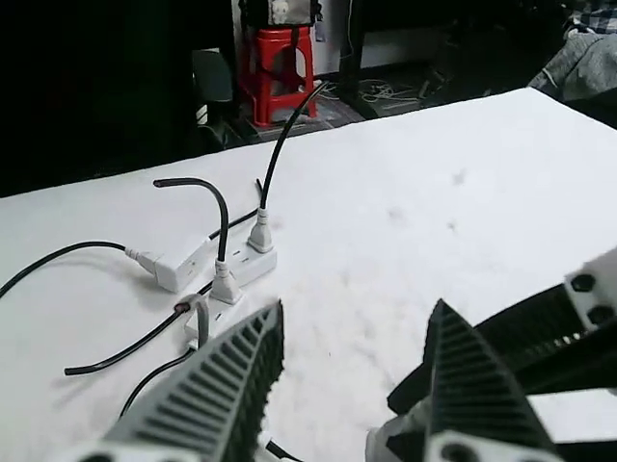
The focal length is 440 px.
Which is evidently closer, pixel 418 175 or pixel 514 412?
pixel 514 412

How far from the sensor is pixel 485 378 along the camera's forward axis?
0.311 ft

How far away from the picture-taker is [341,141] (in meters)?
0.482

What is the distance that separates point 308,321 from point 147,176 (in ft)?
0.700

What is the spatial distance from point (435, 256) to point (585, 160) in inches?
10.12

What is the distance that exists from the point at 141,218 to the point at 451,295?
10.36 inches

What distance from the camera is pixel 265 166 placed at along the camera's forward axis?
44.0 centimetres

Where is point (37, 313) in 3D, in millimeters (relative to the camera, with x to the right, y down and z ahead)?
(-183, 61, 307)

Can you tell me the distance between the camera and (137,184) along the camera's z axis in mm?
405

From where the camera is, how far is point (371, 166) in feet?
1.487

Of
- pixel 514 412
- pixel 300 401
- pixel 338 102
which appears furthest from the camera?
pixel 338 102

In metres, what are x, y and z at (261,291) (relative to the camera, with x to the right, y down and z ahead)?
(-0.028, 0.049, 0.332)

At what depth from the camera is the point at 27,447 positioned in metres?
0.250

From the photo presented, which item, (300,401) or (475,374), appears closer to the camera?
(475,374)

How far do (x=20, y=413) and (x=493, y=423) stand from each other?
282mm

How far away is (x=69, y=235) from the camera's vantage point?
0.356 meters

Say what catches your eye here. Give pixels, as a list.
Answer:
- red stool (281,58)

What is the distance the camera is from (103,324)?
1.000 ft
